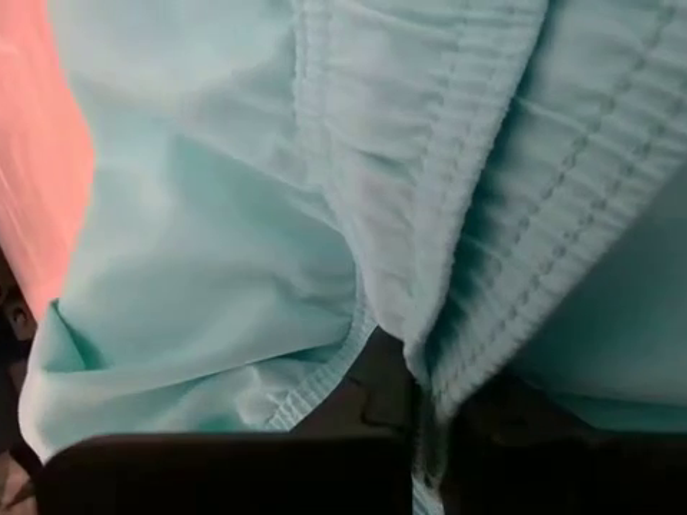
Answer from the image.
Determine whether point x=385, y=109 is located at a distance greater than 6 cm from the camera. -> Yep
Point x=173, y=75 nearer to the lens than point x=527, y=59? -> Nope
Could you figure out which of point x=435, y=235 and point x=301, y=83 is farther away? Tell me briefly. -> Probably point x=301, y=83.
What's the range from the camera to point x=347, y=75? Tell me briefly. -> The depth is 10.8 cm.
Tell me the distance from the camera to point x=600, y=87. Tell me briefly. -> Close to 8.1 cm.
